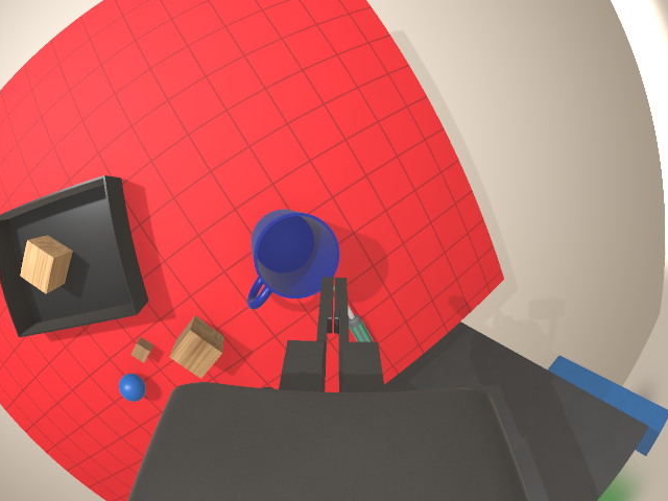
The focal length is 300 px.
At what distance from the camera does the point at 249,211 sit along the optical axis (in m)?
0.358

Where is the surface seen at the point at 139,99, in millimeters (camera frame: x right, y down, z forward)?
(-242, -186, 290)

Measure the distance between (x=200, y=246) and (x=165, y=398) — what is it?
23.4 centimetres

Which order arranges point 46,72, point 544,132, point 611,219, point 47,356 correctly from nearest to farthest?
point 46,72
point 47,356
point 544,132
point 611,219

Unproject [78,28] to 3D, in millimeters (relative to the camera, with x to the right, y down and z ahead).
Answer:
(-358, -307, 233)

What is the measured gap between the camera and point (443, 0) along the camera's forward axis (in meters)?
0.994

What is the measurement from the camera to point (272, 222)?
272mm

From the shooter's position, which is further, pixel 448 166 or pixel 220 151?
pixel 448 166

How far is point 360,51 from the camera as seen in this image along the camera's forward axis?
0.360m

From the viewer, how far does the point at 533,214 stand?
132.8 cm

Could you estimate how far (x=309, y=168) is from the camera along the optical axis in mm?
370

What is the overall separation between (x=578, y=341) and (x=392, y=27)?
2447 millimetres

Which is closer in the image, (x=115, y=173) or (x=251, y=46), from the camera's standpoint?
(x=115, y=173)

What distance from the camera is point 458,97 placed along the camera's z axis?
3.577ft

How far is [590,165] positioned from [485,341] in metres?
1.718

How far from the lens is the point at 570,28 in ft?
4.215

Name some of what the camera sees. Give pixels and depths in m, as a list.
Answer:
- bin [89,261]: 0.300 m
- screwdriver [358,327]: 0.405 m
- cube [197,347]: 0.318 m
- mug [291,256]: 0.378 m
- ball [132,387]: 0.309 m

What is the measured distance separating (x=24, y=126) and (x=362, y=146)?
48.8cm
